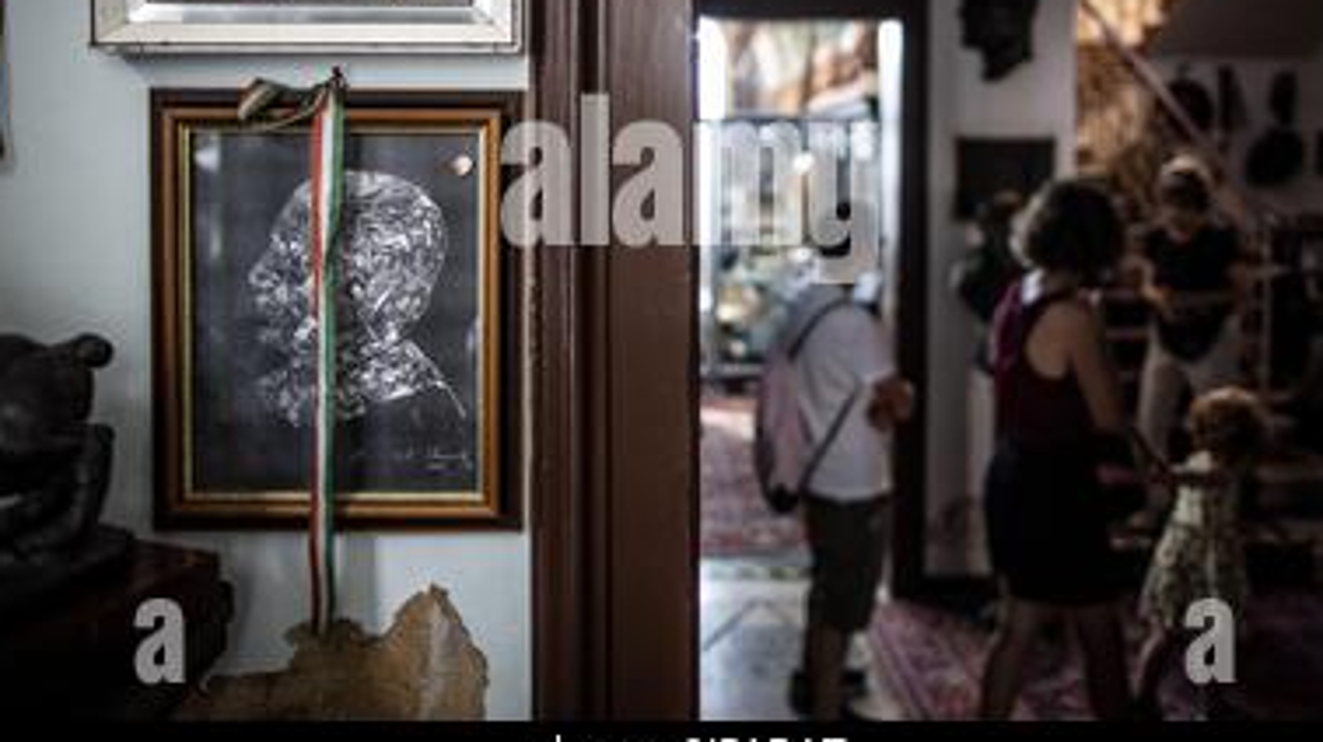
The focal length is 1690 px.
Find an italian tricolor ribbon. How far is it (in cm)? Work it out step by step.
Location: (320, 299)
Edges: (313, 89), (327, 628)
Size in pixels = sqrt((327 - 313)**2 + (628 - 89)**2) = 539 px
True size ~ 58.4 cm
Depth = focal length * true size / size in pixels = 1690 * 58.4 / 539 = 183.1 cm
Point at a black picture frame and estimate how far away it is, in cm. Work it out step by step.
Location: (383, 316)
Edges: (348, 96), (351, 526)
Size in pixels = sqrt((351 - 348)**2 + (526 - 96)**2) = 430 px
True size ~ 47.7 cm
Depth = focal length * true size / size in pixels = 1690 * 47.7 / 430 = 187.5 cm
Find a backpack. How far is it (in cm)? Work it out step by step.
Location: (789, 425)
Edges: (778, 512), (817, 313)
Size in pixels = sqrt((817 - 778)**2 + (512 - 313)**2) = 203 px
True size ~ 41.3 cm
Depth = focal length * true size / size in pixels = 1690 * 41.3 / 203 = 343.8 cm
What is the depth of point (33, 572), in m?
1.70
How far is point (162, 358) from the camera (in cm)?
186.4
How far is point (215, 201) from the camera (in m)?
1.86
